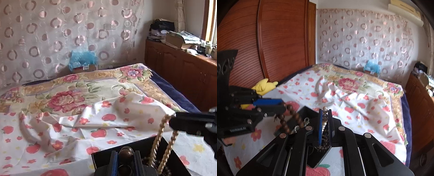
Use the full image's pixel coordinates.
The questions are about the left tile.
Of the surface at column 153, row 24 and the surface at column 58, row 85, which sits deeper in the scene?
(a) the surface at column 153, row 24
(b) the surface at column 58, row 85
-> a
How far would I have to move to get from the surface at column 118, row 18 to the surface at column 132, row 55 in a straight line?
(a) 1.0 m
(b) 2.8 m
(c) 0.6 m
(d) 1.7 m
-> c
Is it the case that the surface at column 15, row 65 is closer to the camera than the surface at column 124, row 52?
(a) Yes
(b) No
-> a
Depth of the surface at column 167, row 7 from the viewer?
(a) 3.5 m
(b) 1.9 m
-> b
Can you tell me whether the surface at column 118, row 18 or the surface at column 132, row 55 is closer to the camera?
(a) the surface at column 118, row 18
(b) the surface at column 132, row 55
-> a
What distance is there between the surface at column 58, row 85 and the surface at column 153, row 24?
(a) 1.6 m
(b) 2.7 m
-> a
What distance separates the surface at column 15, row 65 from the surface at column 124, row 52?
(a) 2.3 m
(b) 1.0 m
(c) 1.5 m
-> c
